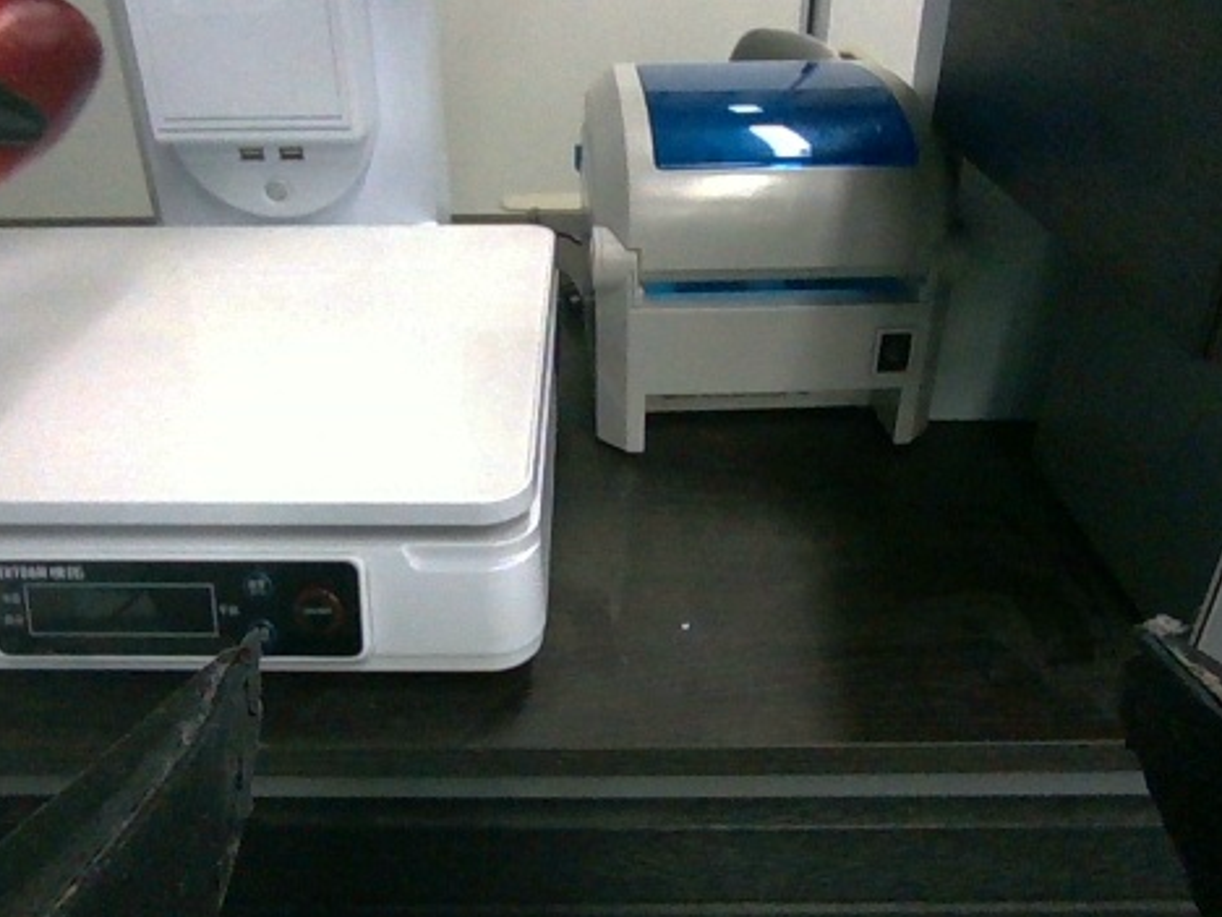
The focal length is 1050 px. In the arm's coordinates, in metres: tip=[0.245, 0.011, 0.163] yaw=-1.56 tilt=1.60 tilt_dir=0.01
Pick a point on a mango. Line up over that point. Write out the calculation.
Mango: pixel (11, 37)
Going straight down, the gripper lands: below the image
Error right in the image: about -0.200 m
Error up in the image: about 0.280 m
Image right, in the arm's axes = (cos(yaw), sin(yaw)) = (cos(-1.56), sin(-1.56)) = (0.011, -1.000)
Image up, in the arm's axes = (-sin(yaw), cos(yaw)) = (1.000, 0.011)
Move = error right * image right + error up * image up = -0.200 * (0.011, -1.000) + 0.280 * (1.000, 0.011) = (0.278, 0.203) m
Goal = tip + move = (0.245, 0.011) + (0.278, 0.203) = (0.523, 0.214) m
Distance to move = sqrt(0.278^2 + 0.203^2) = 0.344 m
Lined up already (within 0.02 m)? 0.344 >= 0.02, so no
